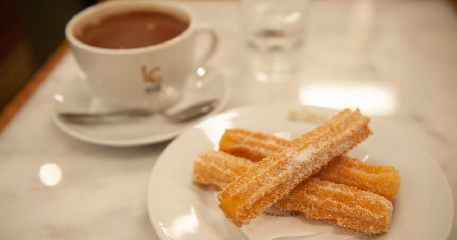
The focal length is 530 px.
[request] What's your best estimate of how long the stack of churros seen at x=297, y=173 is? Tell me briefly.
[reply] Maybe 13.4 cm.
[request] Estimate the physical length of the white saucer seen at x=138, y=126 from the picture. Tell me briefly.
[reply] About 15.1 cm, I think.
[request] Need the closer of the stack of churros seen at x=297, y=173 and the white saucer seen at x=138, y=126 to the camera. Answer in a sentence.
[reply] The stack of churros is closest.
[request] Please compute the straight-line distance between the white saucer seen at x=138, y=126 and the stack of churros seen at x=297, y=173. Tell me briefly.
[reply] Best guess: 16.1 cm.
